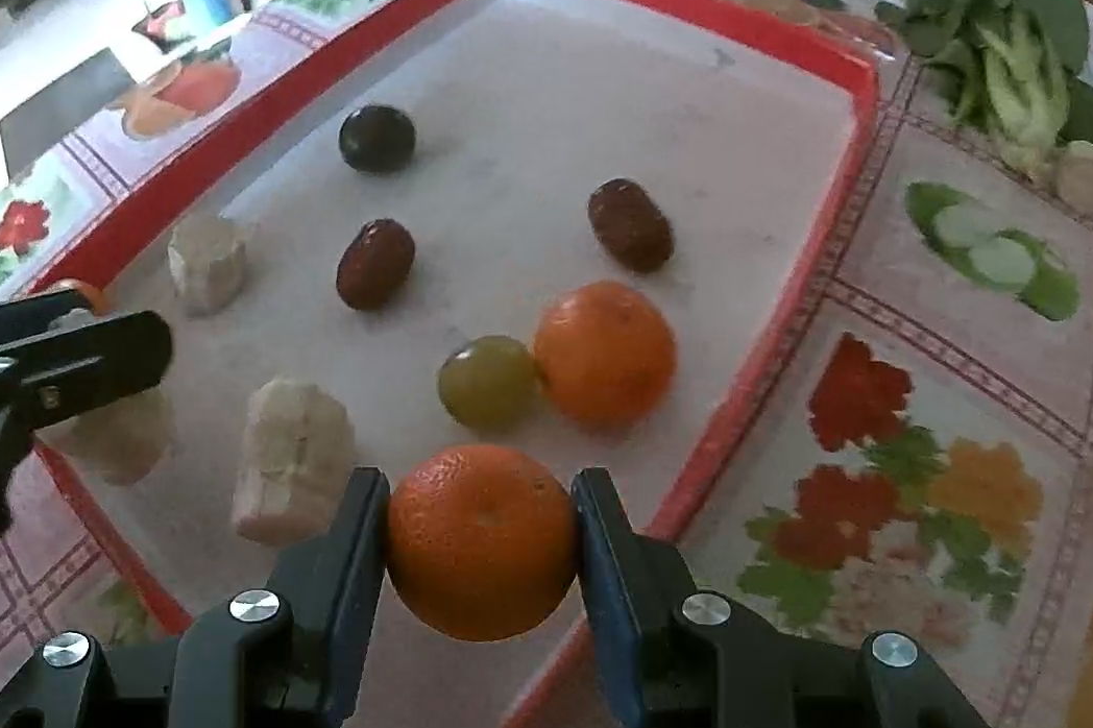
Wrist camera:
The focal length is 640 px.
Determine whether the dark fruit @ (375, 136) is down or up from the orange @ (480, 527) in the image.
Up.
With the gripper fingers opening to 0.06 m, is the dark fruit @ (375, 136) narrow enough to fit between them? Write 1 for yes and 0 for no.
1
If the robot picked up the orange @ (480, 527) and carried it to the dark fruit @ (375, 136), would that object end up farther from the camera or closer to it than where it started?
Farther.
